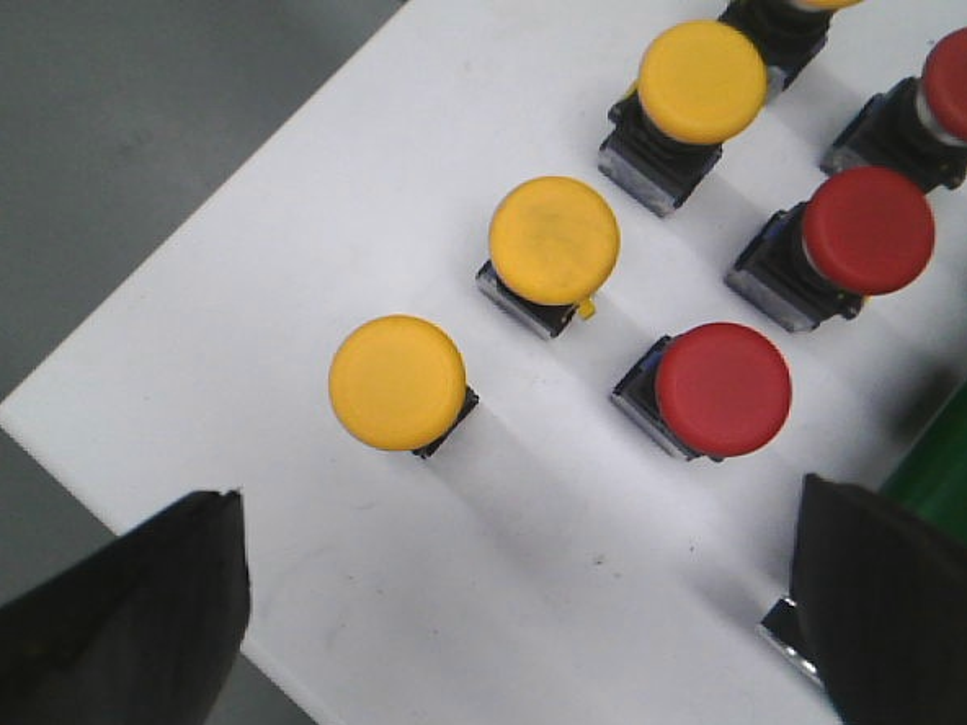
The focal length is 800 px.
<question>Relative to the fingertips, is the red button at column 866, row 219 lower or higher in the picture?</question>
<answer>higher</answer>
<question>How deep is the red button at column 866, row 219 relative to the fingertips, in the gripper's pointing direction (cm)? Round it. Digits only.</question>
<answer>14</answer>
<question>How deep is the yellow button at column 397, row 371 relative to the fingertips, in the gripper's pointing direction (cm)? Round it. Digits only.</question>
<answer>11</answer>
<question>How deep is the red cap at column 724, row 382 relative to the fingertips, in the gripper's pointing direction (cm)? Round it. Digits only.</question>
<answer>11</answer>
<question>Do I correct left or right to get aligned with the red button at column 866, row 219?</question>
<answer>right</answer>
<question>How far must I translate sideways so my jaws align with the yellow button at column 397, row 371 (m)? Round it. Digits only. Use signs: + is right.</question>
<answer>-0.03</answer>
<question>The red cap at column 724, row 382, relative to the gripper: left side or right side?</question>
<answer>right</answer>
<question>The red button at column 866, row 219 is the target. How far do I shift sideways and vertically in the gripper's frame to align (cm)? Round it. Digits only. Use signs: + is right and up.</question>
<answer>10, 3</answer>
